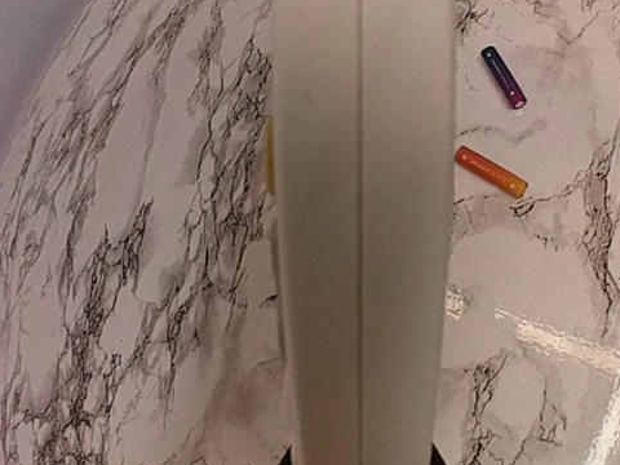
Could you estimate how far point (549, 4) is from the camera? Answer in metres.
Its depth is about 0.229 meters.

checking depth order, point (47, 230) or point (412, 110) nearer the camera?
Point (412, 110) is closer.

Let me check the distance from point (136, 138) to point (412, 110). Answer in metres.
~0.354 meters

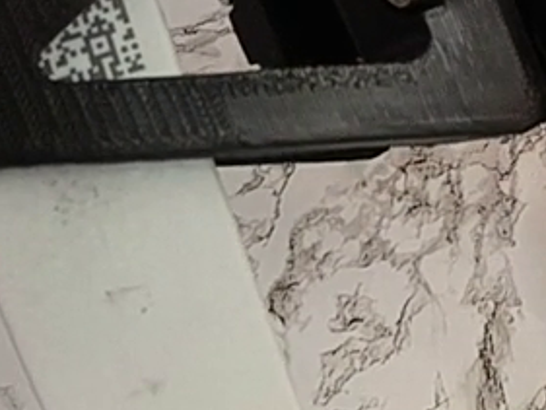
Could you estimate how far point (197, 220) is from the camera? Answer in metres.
Its depth is about 0.089 meters.

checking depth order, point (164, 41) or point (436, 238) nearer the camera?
Point (164, 41) is closer.

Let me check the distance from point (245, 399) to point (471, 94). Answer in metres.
~0.053 meters

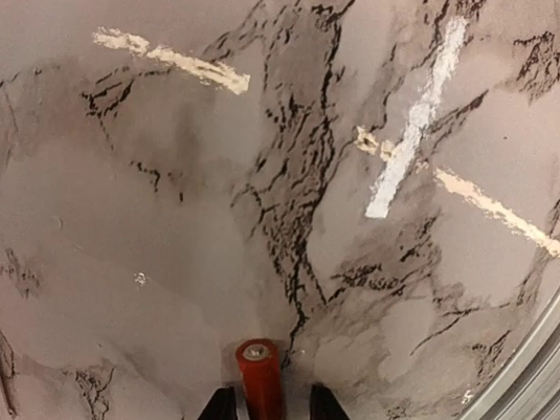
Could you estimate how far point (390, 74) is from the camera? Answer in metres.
Its depth is about 0.066 meters.

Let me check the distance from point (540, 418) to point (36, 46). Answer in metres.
~0.204 meters

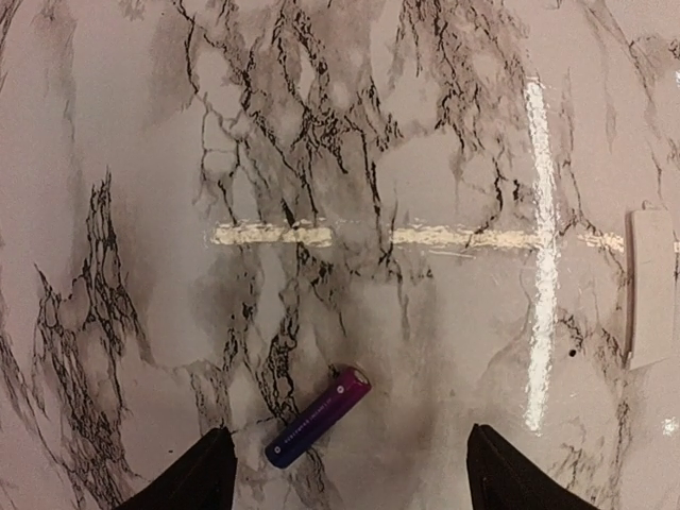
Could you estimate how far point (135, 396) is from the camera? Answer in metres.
Its depth is about 0.117 meters.

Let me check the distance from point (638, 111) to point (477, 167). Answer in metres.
~0.083 meters

